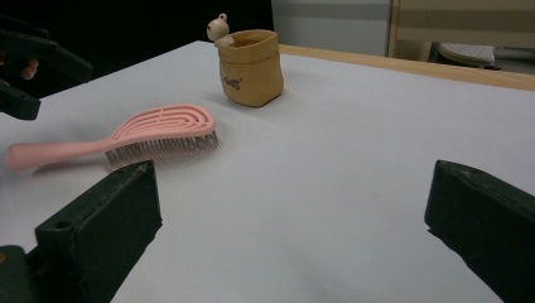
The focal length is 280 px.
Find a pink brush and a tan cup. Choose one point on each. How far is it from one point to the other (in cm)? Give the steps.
Pink brush: pixel (169, 130), depth ≈ 26.7 cm
Tan cup: pixel (250, 59), depth ≈ 31.0 cm
Offset in the image plane ≈ 11.3 cm
Depth offset = 31.0 - 26.7 = 4.3 cm
Total distance = sqrt(offset in the image plane^2 + depth offset^2) = sqrt(11.3^2 + 4.3^2) = 12.1 cm
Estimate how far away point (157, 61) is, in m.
0.604
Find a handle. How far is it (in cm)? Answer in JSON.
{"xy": [27, 154], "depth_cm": 28.2}
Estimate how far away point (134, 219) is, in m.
0.074
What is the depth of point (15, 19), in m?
0.286
